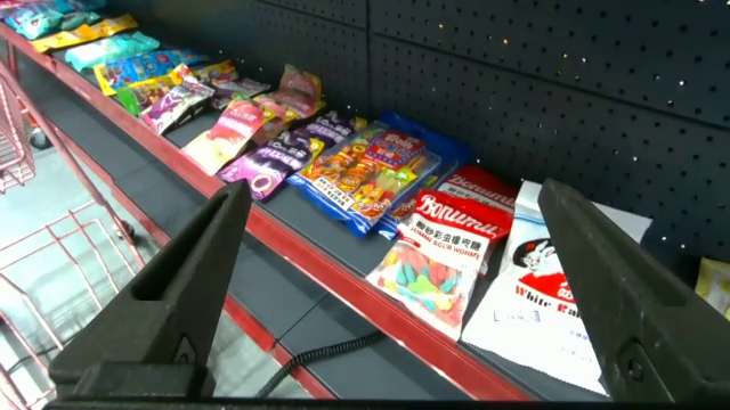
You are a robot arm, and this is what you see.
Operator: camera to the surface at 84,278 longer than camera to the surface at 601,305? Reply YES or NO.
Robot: YES
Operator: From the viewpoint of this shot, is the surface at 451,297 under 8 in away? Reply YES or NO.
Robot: NO
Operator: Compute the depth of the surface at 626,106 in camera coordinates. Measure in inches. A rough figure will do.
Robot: approximately 17 in
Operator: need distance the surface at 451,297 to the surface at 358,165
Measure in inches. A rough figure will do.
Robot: approximately 10 in
